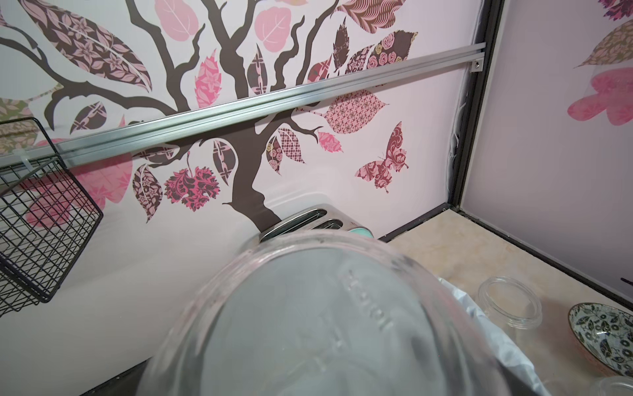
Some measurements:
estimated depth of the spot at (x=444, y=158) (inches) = 28.4
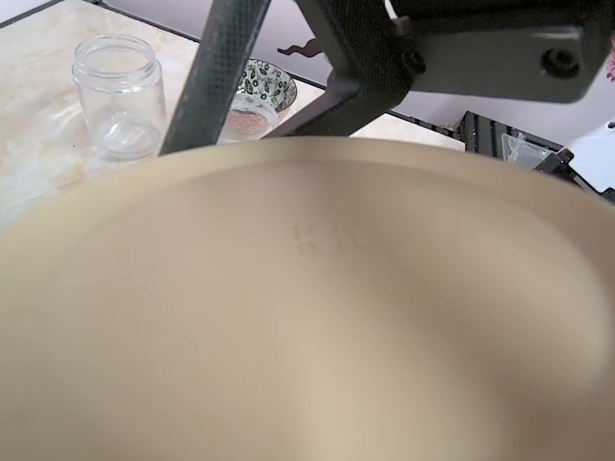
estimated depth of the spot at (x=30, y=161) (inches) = 15.5
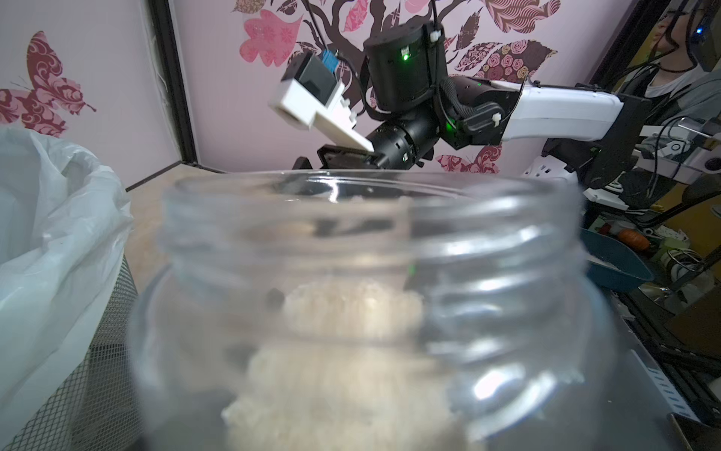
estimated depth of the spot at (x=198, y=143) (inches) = 31.9
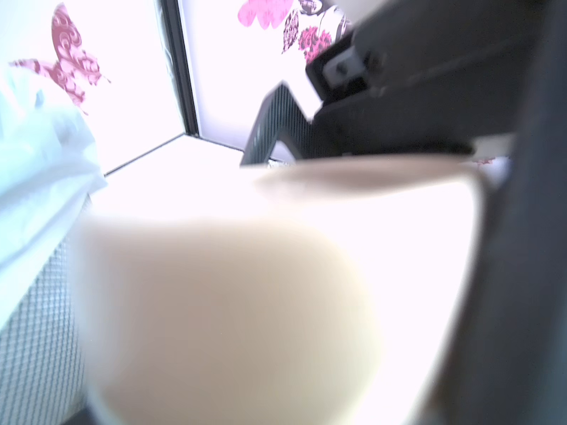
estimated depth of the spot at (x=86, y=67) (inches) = 21.6
